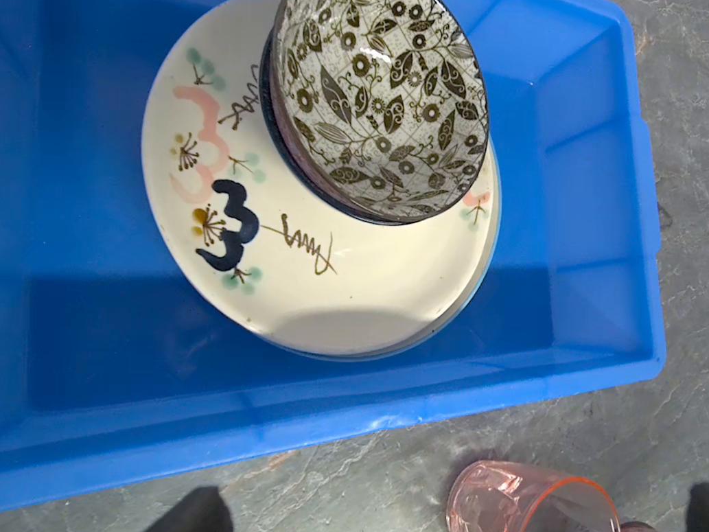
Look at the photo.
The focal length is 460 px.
Question: Can you see whether the leaf-print bowl at column 379, row 89 or pixel column 513, row 454 is farther from the camera?
(A) the leaf-print bowl at column 379, row 89
(B) pixel column 513, row 454
Answer: B

Question: Pixel column 545, row 77: more than 52 centimeters from the lens or not?
(A) Yes
(B) No
Answer: B

Question: Verify: pixel column 456, row 44 has smaller depth from the camera than pixel column 322, row 429.
(A) No
(B) Yes
Answer: A

Question: If you measured from the camera, how much farther would pixel column 417, row 467 be than pixel column 177, row 103?
(A) 6.7 centimeters
(B) 4.3 centimeters
Answer: A

Question: depth of pixel column 156, row 332
(A) 27.6 centimeters
(B) 12.6 centimeters
Answer: A

